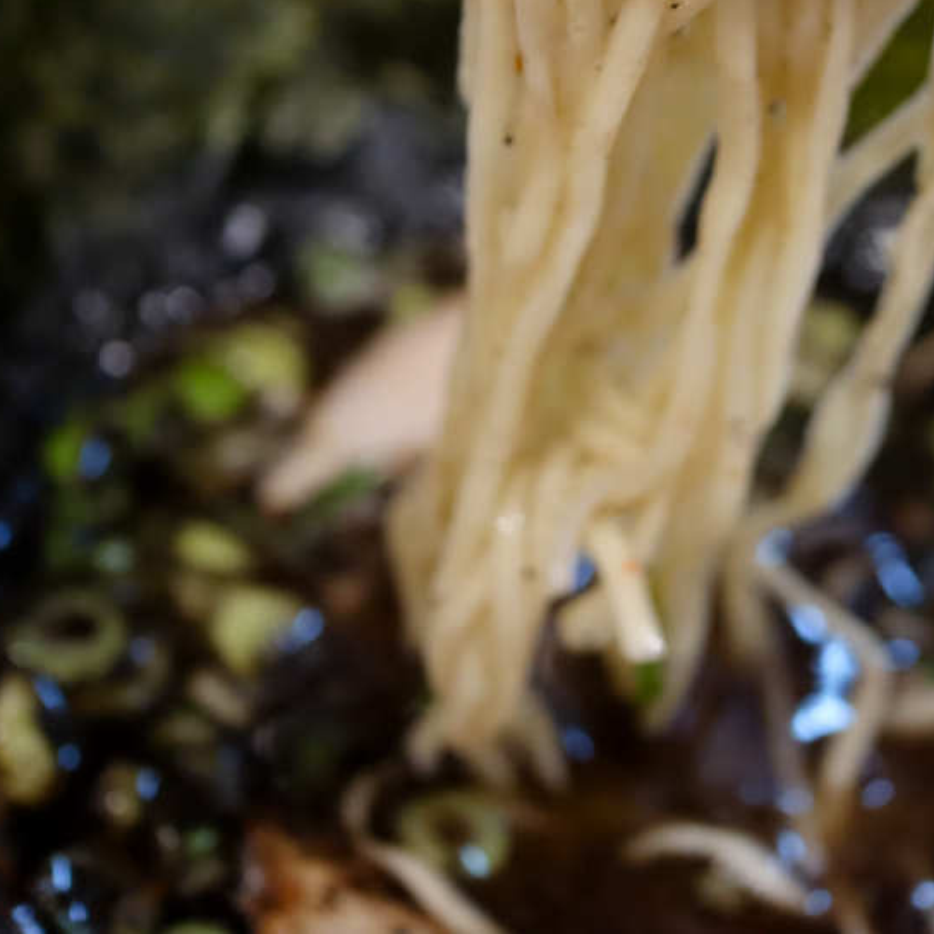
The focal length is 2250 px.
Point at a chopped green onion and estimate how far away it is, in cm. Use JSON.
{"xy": [16, 742], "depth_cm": 24.2}
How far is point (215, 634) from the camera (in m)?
0.265
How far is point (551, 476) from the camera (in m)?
0.242
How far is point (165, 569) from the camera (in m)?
0.271
